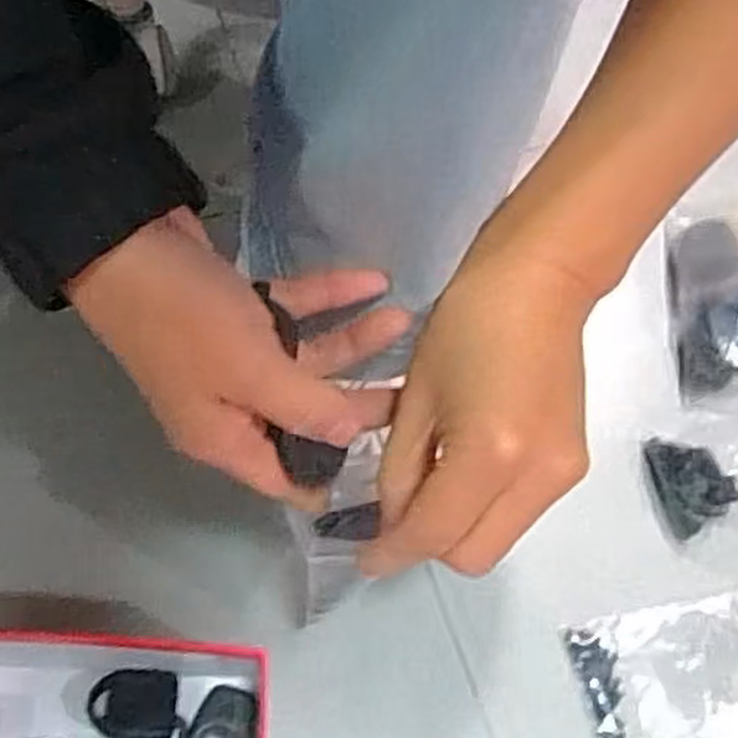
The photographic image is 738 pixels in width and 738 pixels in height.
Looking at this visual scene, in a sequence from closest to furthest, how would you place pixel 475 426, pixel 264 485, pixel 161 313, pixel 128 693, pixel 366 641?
pixel 161 313 < pixel 475 426 < pixel 264 485 < pixel 128 693 < pixel 366 641

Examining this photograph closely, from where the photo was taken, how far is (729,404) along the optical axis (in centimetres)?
51.0

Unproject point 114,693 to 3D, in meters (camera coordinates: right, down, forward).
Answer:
(-0.116, 0.147, 0.372)

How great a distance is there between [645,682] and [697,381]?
171mm

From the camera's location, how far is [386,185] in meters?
0.254

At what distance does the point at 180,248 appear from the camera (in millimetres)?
225

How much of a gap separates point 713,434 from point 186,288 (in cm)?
34.7

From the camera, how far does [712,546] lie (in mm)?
459

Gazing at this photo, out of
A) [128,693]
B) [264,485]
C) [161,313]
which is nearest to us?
[161,313]

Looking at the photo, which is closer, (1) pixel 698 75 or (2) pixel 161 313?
(2) pixel 161 313

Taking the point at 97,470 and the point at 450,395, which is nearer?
the point at 450,395

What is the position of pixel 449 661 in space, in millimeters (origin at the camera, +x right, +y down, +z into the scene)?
(37, 140, 411)

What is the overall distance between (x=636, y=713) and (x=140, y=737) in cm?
23.0

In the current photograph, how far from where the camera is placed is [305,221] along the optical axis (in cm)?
30.4

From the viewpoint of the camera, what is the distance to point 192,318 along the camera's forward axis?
9.06 inches

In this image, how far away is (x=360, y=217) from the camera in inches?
10.84

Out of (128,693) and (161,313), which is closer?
(161,313)

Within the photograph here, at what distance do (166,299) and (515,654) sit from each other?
0.903 ft

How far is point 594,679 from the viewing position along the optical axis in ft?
1.370

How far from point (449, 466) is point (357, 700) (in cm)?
19.1

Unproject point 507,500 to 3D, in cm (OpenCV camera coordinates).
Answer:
(4.2, 4.1, 26.8)

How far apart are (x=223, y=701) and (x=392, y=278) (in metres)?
0.214

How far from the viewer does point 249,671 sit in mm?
386
